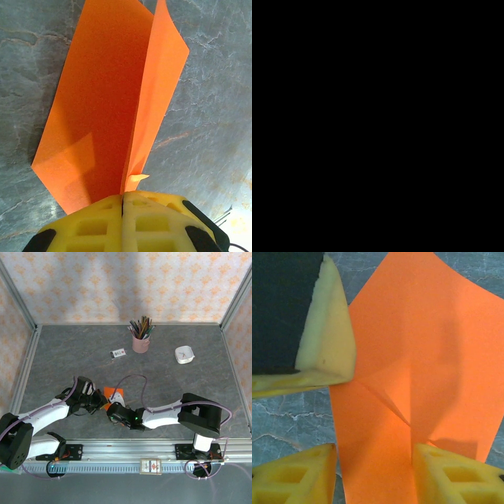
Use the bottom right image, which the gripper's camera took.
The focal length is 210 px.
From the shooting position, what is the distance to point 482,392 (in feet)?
0.38

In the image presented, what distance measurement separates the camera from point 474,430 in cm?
11.0

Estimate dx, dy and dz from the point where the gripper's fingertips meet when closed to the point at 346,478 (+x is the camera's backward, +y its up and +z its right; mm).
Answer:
(-12, -17, -15)

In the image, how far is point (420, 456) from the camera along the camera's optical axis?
7.9cm

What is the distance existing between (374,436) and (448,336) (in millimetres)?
74

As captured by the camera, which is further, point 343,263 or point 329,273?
point 343,263

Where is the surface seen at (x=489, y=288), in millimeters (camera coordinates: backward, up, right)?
(-139, 60, 76)

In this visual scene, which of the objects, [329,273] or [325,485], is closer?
[329,273]

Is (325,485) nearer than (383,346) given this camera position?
Yes

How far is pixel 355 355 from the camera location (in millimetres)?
80

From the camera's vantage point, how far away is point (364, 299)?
0.14m

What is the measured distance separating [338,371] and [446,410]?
7.3 centimetres

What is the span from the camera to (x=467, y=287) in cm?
13.5

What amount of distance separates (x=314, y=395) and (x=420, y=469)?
79 millimetres

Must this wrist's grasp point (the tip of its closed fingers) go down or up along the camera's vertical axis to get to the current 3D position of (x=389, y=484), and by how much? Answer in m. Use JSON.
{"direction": "down", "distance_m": 0.020}

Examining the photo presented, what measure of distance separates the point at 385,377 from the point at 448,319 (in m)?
0.05

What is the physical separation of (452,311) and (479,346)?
28mm

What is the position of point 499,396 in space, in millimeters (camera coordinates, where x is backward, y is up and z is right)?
(-115, -10, 68)

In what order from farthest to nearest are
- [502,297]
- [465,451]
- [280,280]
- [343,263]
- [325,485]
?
[343,263]
[502,297]
[465,451]
[325,485]
[280,280]

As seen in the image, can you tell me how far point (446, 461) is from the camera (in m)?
0.07

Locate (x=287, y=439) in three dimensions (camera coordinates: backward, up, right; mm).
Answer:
(-122, -37, -54)

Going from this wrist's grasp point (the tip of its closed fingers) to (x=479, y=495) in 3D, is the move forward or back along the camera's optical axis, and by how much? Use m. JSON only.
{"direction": "back", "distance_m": 0.034}

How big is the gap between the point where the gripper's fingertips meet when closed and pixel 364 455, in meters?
0.02

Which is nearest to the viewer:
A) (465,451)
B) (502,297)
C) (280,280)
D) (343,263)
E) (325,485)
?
(280,280)

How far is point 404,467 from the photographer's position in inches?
4.21

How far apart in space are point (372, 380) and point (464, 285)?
0.287 feet

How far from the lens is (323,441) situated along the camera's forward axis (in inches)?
4.68
